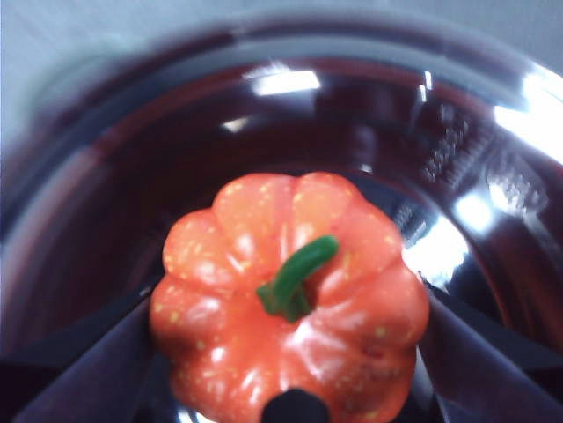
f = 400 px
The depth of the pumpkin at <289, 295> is 9 centimetres.
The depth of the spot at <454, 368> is 11 centimetres.
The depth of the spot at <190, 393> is 10 centimetres.
